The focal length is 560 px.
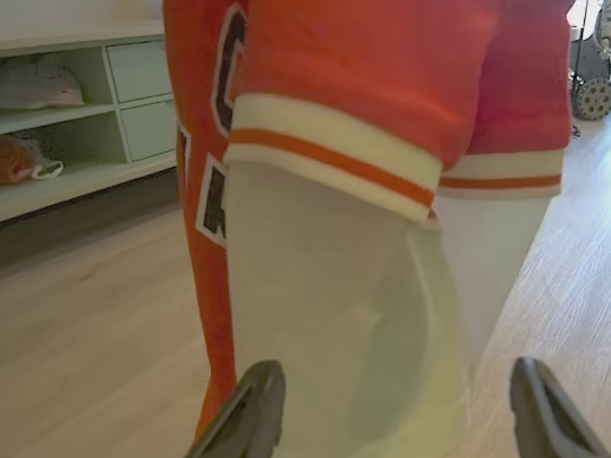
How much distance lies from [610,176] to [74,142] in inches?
68.16

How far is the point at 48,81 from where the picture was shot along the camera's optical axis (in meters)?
1.506

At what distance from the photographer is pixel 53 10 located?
5.867 feet

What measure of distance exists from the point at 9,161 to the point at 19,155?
3.6 cm

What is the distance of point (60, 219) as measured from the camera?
1800 millimetres

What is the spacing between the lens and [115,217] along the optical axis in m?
1.789

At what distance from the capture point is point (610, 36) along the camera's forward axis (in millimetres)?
2735

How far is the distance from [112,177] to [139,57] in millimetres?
318

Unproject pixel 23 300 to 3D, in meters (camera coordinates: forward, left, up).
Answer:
(1.314, 0.610, -0.162)

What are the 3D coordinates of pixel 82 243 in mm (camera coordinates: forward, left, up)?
(1607, 590, -43)

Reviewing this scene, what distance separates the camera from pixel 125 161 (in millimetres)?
1606

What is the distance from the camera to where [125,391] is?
0.960 m

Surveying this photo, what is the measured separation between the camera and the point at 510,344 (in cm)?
98.0

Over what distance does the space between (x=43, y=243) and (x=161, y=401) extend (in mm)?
874

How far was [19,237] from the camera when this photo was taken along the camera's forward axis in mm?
1673

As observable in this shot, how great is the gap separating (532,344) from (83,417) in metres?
0.765

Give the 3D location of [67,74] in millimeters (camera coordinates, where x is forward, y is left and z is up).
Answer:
(1544, 587, 382)
